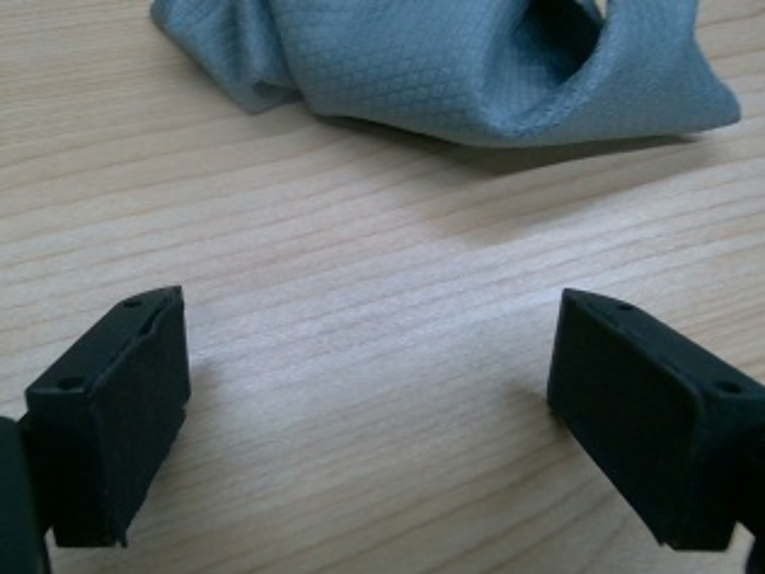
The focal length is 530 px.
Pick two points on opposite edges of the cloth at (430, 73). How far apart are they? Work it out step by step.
Physical size ~ 12.4 cm
Edges: (204, 73), (712, 73)
Apparent size = 712 - 204 = 508 px
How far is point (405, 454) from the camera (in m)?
0.10
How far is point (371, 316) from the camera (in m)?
0.11
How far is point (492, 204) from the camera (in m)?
0.13
